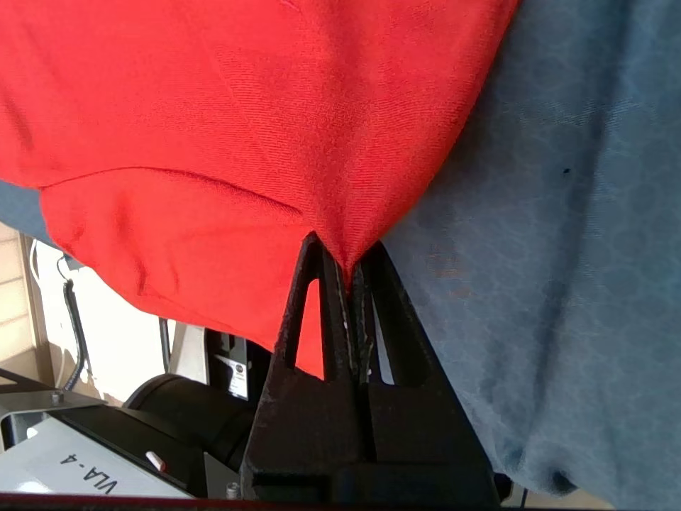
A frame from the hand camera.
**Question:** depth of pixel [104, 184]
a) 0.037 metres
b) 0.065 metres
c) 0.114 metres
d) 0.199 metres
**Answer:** d) 0.199 metres

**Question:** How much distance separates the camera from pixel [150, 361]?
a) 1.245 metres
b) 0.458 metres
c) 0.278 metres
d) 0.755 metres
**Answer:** a) 1.245 metres

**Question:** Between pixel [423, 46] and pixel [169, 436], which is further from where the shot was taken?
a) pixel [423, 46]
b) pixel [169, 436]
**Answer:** b) pixel [169, 436]

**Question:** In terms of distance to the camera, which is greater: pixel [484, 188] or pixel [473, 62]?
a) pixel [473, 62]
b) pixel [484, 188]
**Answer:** b) pixel [484, 188]

